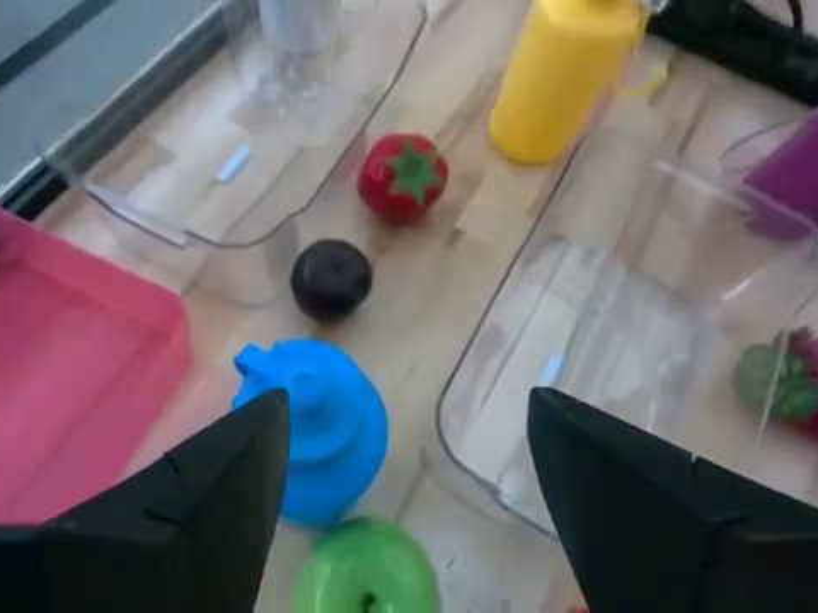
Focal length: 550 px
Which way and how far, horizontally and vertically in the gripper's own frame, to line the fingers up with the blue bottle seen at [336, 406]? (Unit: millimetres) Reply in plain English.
To center the blue bottle seen at [336, 406] on the tool axis, the gripper moves 20 mm left and 43 mm down.
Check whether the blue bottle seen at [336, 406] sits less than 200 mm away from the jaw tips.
yes
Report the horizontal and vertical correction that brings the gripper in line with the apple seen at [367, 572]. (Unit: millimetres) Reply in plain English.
It needs 8 mm left and 165 mm down.
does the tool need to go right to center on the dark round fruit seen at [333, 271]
no
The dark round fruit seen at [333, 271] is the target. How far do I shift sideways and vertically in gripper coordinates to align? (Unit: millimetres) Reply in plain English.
To line the gripper up with the dark round fruit seen at [333, 271] in its own frame, it should move 30 mm left and 45 mm down.
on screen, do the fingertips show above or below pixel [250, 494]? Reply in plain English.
The fingertips appear above pixel [250, 494] in the 2D image.
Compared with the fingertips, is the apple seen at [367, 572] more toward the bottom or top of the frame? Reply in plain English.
The apple seen at [367, 572] is closer to the bottom edge than the fingertips.
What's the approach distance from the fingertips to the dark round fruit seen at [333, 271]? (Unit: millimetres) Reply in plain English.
The dark round fruit seen at [333, 271] is 258 mm ahead.
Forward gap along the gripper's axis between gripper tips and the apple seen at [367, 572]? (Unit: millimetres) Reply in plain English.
121 mm from the fingertips.
